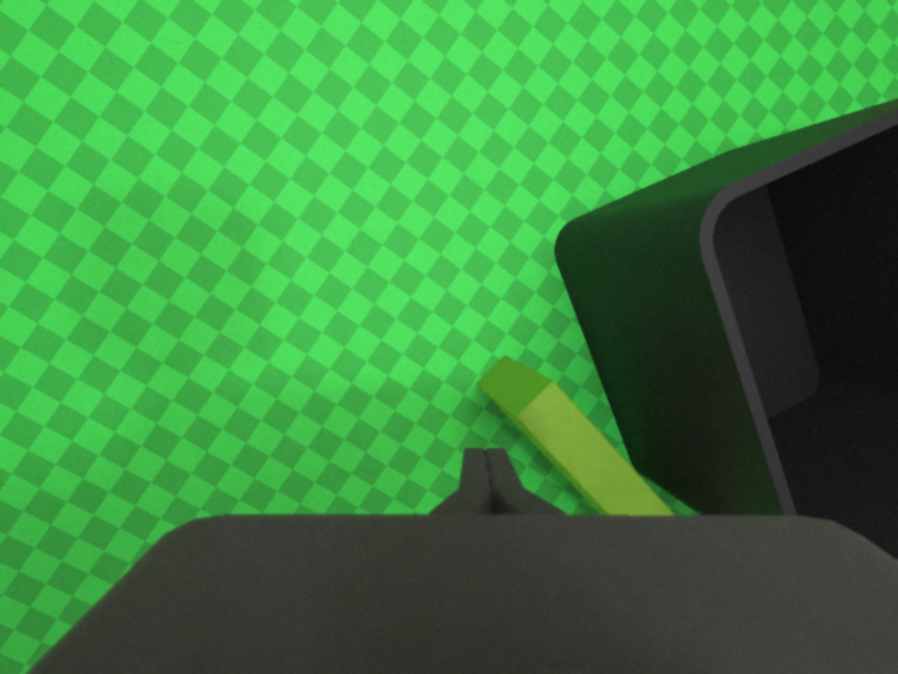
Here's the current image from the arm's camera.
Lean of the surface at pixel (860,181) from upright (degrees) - 0°
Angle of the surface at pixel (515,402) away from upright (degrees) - 0°
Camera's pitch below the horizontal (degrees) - 77°
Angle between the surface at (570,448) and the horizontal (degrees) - 0°
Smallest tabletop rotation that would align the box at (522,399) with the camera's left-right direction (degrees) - 47°
